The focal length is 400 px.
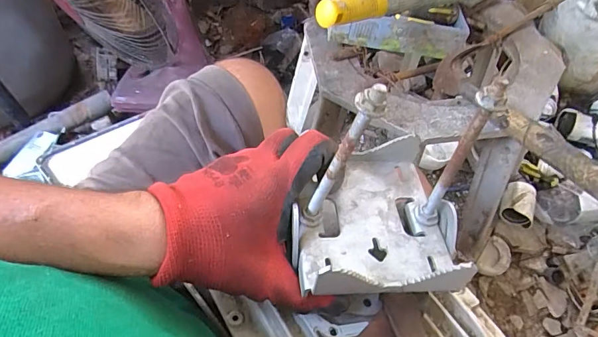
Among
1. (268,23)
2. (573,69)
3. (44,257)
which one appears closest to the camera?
(44,257)

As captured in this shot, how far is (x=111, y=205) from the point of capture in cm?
24.5

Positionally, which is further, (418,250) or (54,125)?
(54,125)

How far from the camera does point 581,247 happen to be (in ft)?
2.733

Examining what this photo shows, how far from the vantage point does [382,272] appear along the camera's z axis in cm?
25.7

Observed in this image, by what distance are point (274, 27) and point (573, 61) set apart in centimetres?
82.8

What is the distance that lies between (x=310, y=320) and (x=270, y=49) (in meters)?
0.993

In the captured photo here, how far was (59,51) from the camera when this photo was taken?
3.679 ft

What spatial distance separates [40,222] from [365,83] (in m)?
0.479

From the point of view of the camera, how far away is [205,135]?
411mm

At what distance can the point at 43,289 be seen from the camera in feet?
0.656

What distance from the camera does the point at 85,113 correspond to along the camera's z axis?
3.111ft

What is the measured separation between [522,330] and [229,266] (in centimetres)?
74.0

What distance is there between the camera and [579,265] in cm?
77.9

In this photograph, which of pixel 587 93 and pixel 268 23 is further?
pixel 268 23

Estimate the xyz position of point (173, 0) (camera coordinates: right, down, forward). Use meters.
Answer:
(-0.282, -0.378, 0.897)

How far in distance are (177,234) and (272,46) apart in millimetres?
1002

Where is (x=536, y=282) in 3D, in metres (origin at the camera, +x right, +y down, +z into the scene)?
(0.474, 0.227, 0.798)

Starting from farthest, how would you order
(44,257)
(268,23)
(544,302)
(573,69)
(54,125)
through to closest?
(268,23), (573,69), (54,125), (544,302), (44,257)

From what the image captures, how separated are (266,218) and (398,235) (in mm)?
94

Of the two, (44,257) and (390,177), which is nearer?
(44,257)

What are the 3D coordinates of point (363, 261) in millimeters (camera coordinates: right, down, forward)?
(43, 61, 263)

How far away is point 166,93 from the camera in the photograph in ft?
1.474
